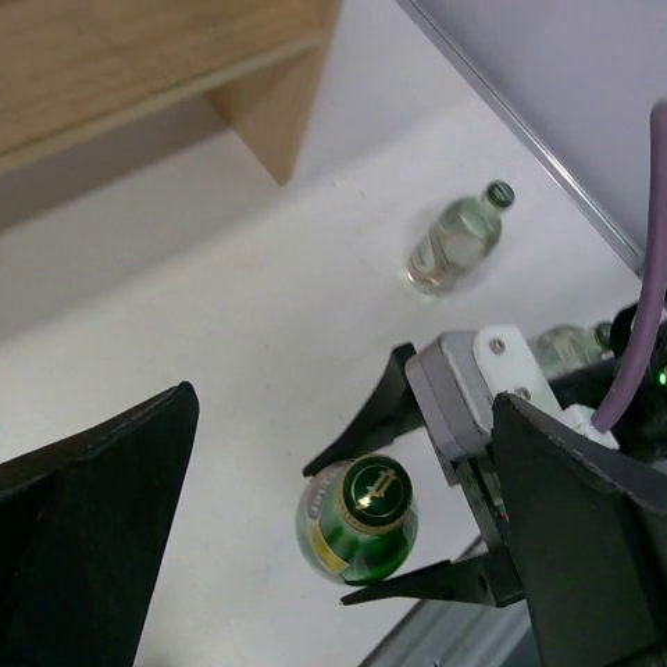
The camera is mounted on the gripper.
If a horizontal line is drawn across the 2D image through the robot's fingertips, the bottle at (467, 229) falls above it.
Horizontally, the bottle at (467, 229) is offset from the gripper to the right.
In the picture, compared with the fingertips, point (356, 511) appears lower.
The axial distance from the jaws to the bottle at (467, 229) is 0.33 m.
